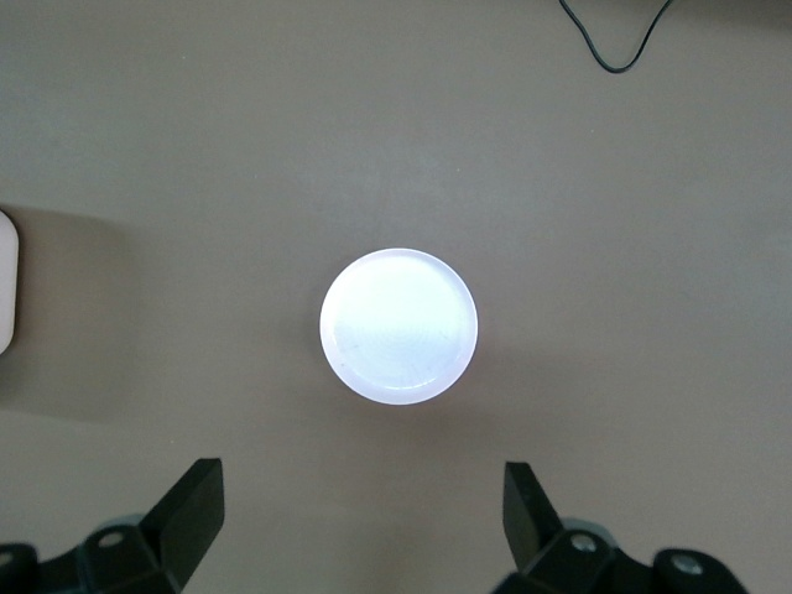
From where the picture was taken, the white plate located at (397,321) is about fifty-eight centimetres away.
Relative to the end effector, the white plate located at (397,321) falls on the right.
